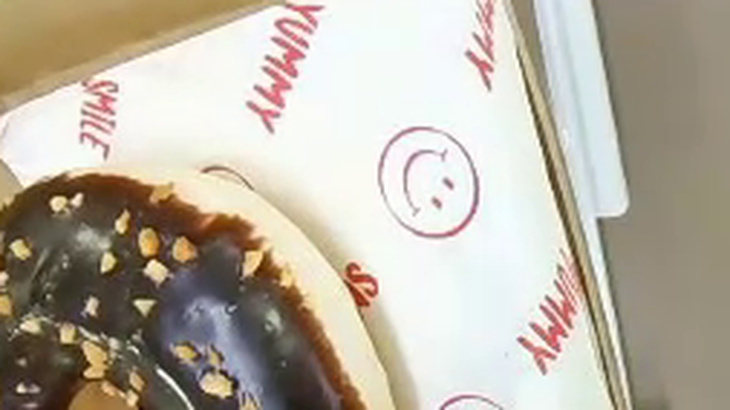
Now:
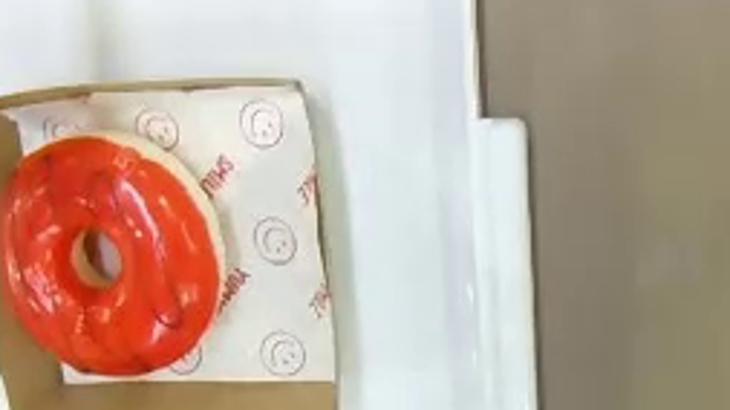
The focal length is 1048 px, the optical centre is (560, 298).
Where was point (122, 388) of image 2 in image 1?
out of view
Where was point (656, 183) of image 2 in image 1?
out of view
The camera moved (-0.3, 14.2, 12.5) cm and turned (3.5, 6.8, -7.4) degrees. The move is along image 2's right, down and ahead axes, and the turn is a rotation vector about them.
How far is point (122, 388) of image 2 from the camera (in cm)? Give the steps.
Same point in image 1: out of view, so can't triangulate
Depth: about 38.3 cm
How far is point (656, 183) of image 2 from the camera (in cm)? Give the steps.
Same point in image 1: out of view, so can't triangulate
Depth: about 36.5 cm
